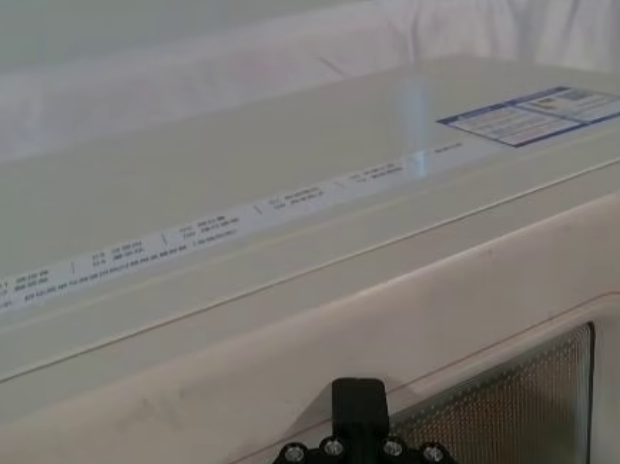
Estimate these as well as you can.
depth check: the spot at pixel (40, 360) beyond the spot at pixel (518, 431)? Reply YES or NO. NO
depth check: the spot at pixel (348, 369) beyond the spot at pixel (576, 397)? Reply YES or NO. NO
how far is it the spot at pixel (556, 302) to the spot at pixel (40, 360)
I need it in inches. They're about 6.7 inches apart.
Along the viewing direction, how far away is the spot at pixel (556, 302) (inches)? Looks like 7.9 inches.
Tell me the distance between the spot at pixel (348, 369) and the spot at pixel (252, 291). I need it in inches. It comes to 1.5 inches.
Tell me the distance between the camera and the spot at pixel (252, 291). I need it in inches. It's 7.1 inches away.
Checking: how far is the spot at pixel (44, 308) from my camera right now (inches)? The depth is 7.4 inches.
